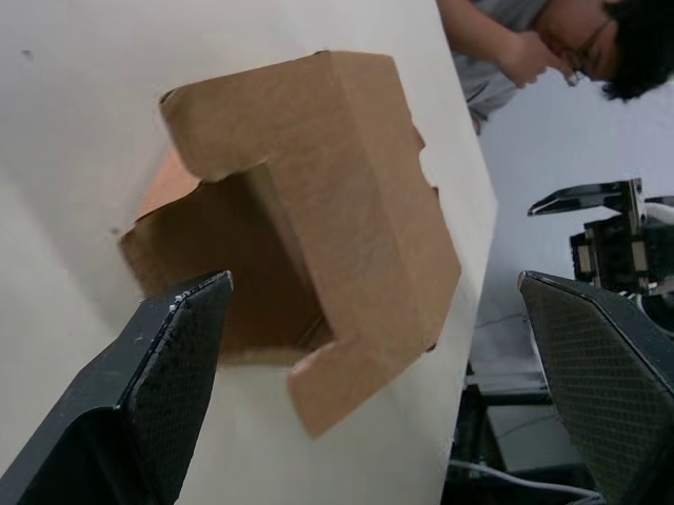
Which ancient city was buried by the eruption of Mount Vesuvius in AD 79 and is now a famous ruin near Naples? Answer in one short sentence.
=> Pompeii was buried by that eruption.
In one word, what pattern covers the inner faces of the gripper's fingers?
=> Grid
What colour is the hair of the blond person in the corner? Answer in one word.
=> Black
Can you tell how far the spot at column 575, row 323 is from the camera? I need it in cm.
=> 7.8 cm
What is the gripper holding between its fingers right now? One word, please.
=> Nothing
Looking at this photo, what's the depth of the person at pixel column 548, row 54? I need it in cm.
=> 87.1 cm
